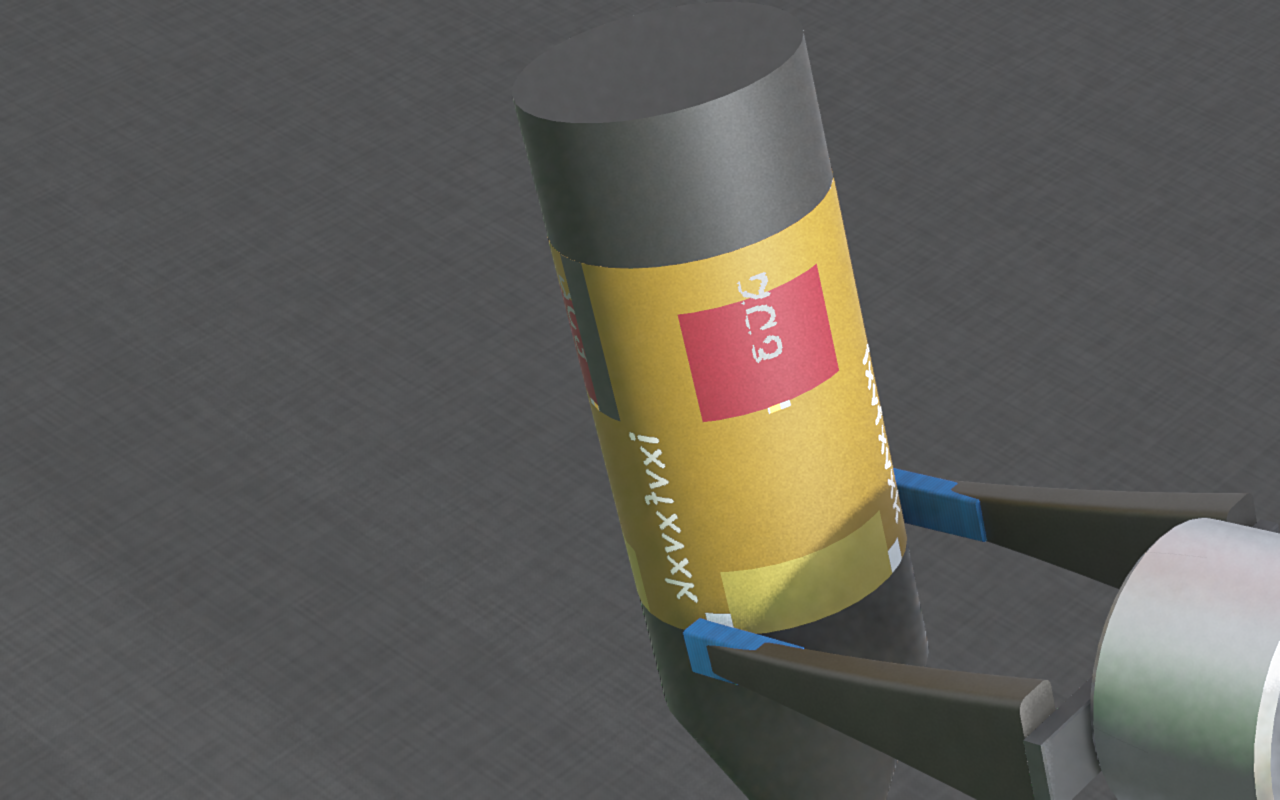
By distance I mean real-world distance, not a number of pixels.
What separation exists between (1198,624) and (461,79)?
1.098m

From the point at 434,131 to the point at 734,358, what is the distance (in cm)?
95.8

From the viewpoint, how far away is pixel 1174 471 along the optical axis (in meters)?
1.480

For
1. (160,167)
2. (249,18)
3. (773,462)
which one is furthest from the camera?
(249,18)

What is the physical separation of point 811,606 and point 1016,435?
721mm

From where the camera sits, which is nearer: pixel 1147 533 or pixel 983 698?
pixel 983 698

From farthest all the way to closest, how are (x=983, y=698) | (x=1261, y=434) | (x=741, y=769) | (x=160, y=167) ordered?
1. (x=160, y=167)
2. (x=1261, y=434)
3. (x=741, y=769)
4. (x=983, y=698)

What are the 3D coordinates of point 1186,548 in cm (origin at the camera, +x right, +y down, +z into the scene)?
(13.1, 3.6, 71.4)

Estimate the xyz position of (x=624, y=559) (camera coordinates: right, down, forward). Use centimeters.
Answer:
(-0.7, 7.5, 139.5)

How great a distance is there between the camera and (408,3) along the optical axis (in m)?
1.810

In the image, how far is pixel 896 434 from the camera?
148.9cm

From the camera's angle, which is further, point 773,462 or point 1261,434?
point 1261,434

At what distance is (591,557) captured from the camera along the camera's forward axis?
139.5cm

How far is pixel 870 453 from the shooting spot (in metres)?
0.790

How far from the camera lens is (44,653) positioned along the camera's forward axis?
131.5cm

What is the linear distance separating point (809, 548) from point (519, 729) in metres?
0.533

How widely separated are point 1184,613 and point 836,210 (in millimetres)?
144

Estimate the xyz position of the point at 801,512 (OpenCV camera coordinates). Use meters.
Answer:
(0.042, 0.029, 0.778)

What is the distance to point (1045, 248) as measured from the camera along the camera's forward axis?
163.6 cm

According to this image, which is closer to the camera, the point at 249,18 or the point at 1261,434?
the point at 1261,434

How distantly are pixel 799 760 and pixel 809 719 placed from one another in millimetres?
16

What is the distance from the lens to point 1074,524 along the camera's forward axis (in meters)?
0.796

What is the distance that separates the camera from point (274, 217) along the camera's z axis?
161.0cm
